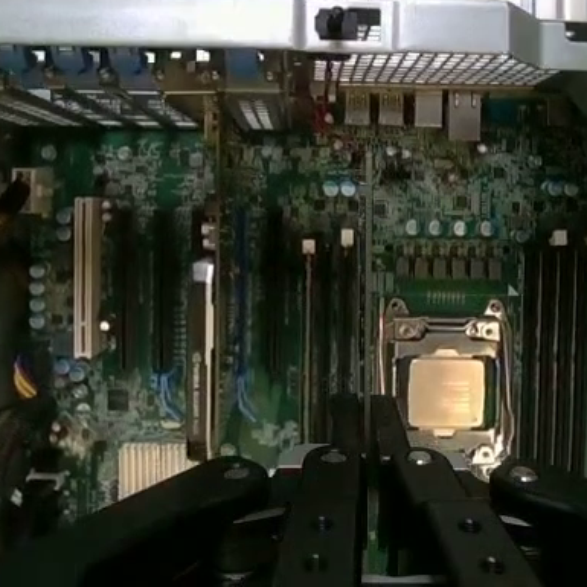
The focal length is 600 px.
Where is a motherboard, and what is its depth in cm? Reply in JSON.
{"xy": [224, 281], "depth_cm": 27.7}
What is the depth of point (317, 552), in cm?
7.7
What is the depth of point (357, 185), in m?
0.335
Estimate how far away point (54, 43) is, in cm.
18.1
